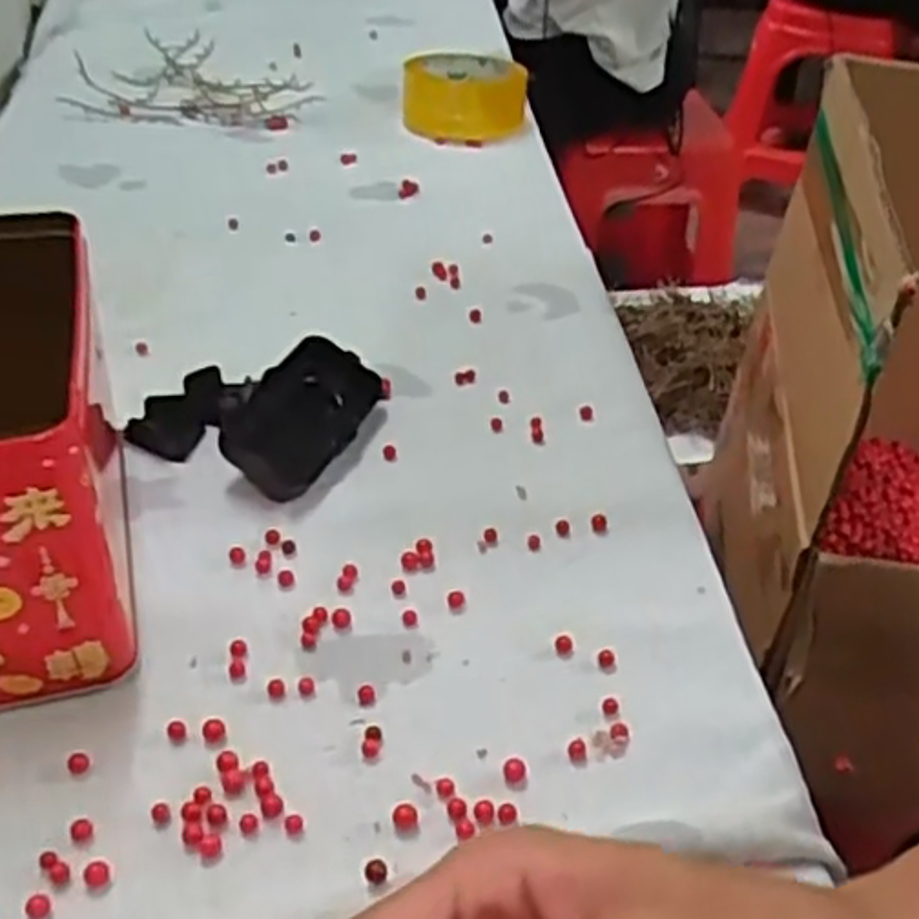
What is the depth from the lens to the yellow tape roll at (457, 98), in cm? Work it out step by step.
Edges: (401, 98), (527, 98)
Actual span across the line of sight ≈ 11.3 cm
Span in pixels = 527 − 401 = 126 px
Focal length ≈ 1090 px
Depth = focal length × actual span ÷ span in pixels = 1090 × 11.3 ÷ 126 = 97.8 cm
